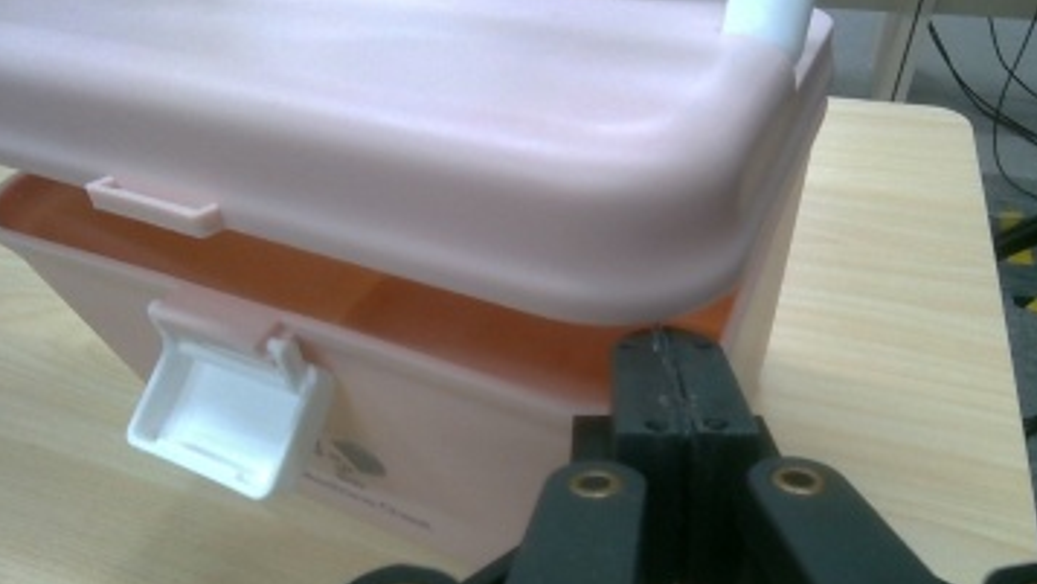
How wide should I open the fingers to get around the white latch located at (230, 416)?
=> Looks like 4.4 centimeters.
Judging from the image, how far is the lid located at (515, 146) from the box located at (370, 196)?
=> Around 2.7 centimeters.
How far does the lid located at (515, 146) lie from the point of view of this shot?
=> The camera is 8.1 centimeters from the lid located at (515, 146).
